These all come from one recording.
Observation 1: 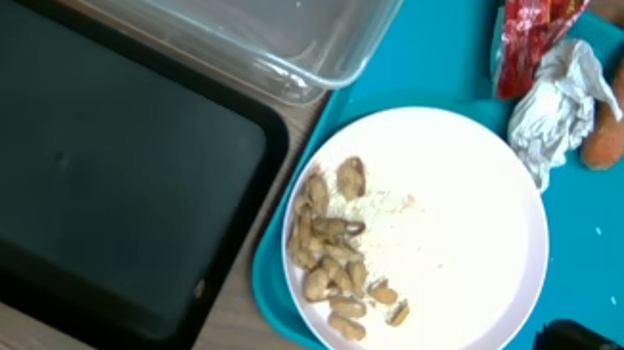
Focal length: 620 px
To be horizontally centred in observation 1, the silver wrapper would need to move left.
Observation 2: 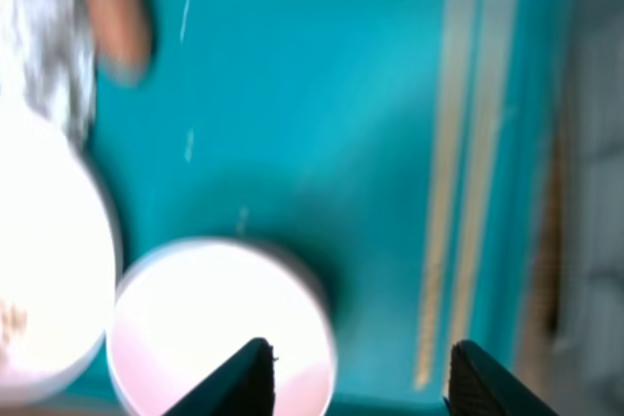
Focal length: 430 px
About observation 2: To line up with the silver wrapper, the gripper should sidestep left.
